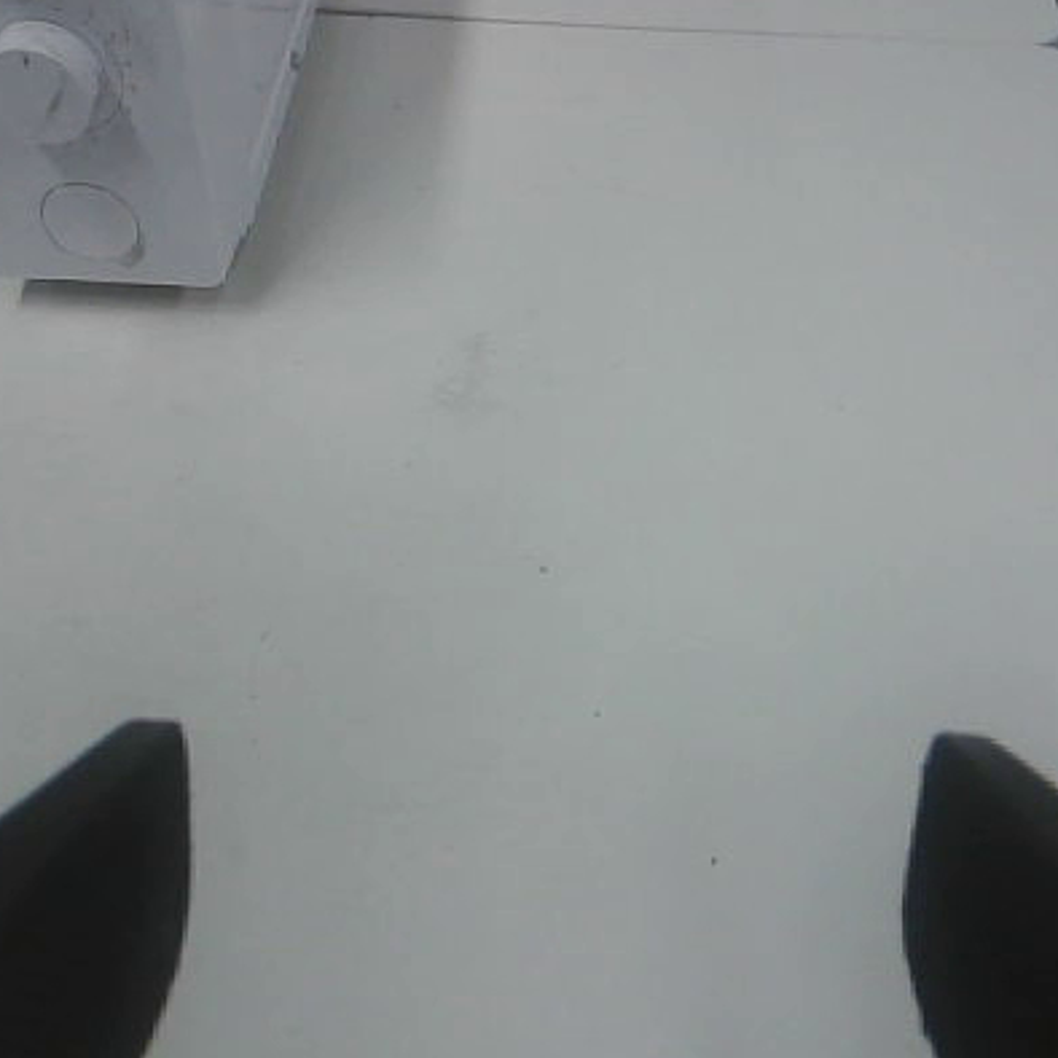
The actual distance between the power knob at [44, 81] and the round button at [92, 226] is close to 7 cm.
Side to side, the width of the round button at [92, 226] is about 3 cm.
From the viewpoint of this photo, the round button at [92, 226] is 49 cm away.
